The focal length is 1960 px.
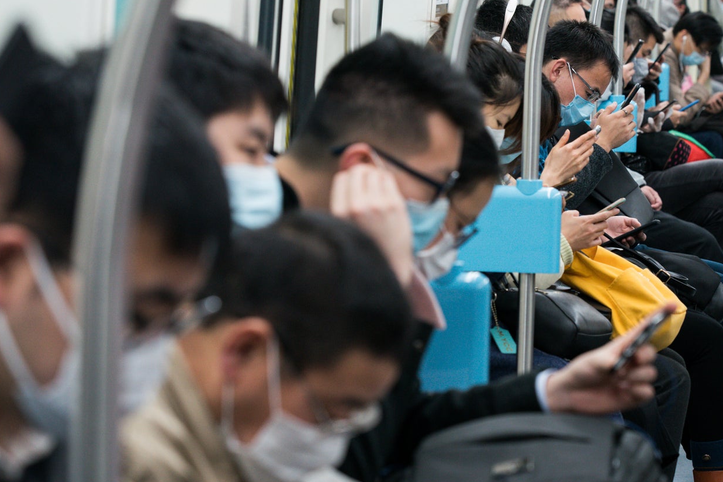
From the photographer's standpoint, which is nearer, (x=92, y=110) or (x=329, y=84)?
(x=92, y=110)

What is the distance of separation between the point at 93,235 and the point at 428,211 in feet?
5.41

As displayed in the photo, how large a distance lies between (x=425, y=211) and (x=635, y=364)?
479 millimetres

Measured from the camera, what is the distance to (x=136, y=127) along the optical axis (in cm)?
159

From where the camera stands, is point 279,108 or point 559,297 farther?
point 559,297

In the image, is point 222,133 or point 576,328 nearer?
point 222,133

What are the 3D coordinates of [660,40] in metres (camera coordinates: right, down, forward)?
(1.69, -1.14, 11.13)

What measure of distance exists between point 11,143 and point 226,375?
1.38 ft

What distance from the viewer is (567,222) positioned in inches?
203

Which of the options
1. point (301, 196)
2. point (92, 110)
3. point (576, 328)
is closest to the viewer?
point (92, 110)

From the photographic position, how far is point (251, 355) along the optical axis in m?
2.16

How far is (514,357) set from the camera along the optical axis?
4620 mm

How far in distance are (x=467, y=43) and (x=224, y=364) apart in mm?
1998

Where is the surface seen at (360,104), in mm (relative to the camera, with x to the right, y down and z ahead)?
(-2, -227, 3258)

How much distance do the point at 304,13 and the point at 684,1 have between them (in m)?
12.5

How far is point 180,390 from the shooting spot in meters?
2.17

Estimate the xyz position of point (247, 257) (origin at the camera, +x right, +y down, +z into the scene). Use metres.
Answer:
(-0.13, 0.02, 2.26)

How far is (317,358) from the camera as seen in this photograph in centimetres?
218

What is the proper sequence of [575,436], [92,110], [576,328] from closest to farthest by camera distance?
[92,110] < [575,436] < [576,328]

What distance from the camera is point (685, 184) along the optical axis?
9037 mm

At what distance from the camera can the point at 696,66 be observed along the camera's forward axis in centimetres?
1608

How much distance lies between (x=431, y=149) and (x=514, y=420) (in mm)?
632

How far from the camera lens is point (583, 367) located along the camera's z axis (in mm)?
2896
